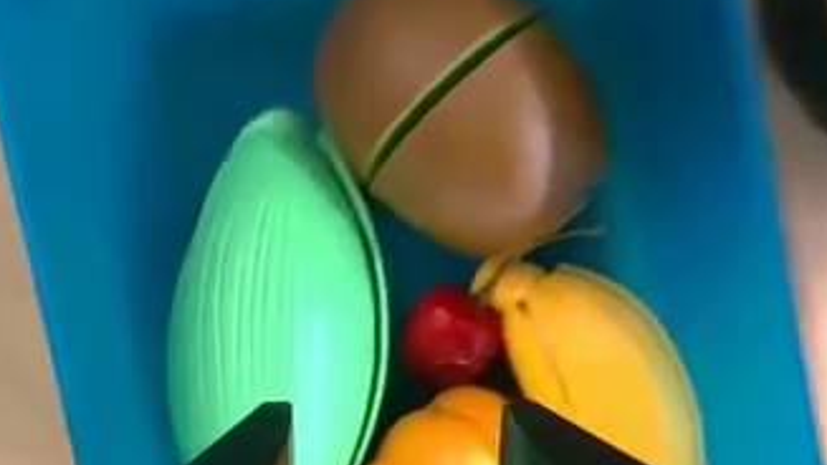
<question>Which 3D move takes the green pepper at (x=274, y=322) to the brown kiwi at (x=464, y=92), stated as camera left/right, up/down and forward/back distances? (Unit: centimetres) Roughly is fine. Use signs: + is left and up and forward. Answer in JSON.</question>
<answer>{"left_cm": -4, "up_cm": 4, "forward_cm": -1}</answer>
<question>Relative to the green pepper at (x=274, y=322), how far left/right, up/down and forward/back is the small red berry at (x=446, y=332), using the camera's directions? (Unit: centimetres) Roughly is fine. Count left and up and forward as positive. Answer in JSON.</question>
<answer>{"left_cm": -4, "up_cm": 0, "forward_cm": 2}</answer>
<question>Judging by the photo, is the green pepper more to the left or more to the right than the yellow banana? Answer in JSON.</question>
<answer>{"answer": "left"}</answer>
